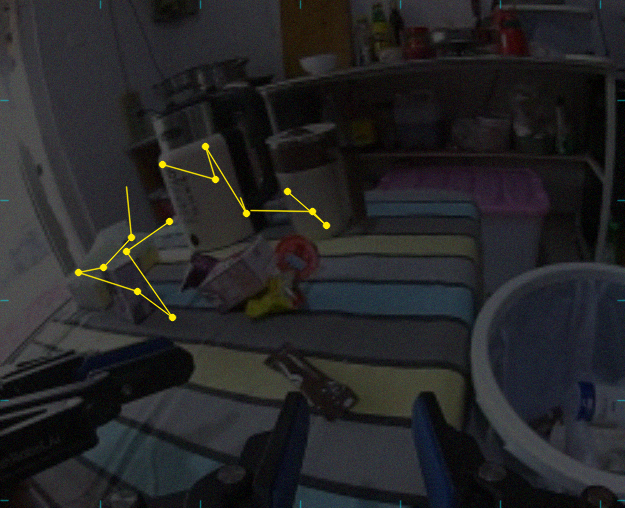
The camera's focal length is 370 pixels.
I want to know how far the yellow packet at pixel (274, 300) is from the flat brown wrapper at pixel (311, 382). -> 0.102 m
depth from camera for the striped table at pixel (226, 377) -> 0.283 m
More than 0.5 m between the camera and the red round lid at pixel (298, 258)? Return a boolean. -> false
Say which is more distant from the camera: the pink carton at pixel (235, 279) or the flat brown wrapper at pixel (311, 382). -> the pink carton
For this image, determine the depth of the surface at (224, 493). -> 0.066 m
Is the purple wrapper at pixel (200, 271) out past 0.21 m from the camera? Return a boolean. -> true
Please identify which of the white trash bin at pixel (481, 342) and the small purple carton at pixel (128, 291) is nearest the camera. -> the white trash bin
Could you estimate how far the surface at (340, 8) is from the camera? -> 1.213 m
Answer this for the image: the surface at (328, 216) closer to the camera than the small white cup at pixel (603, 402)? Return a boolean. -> false
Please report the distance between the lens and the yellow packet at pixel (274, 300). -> 0.333 m
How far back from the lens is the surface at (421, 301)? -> 0.309 m
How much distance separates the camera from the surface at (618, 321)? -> 0.271 m
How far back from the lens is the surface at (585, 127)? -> 0.989 m
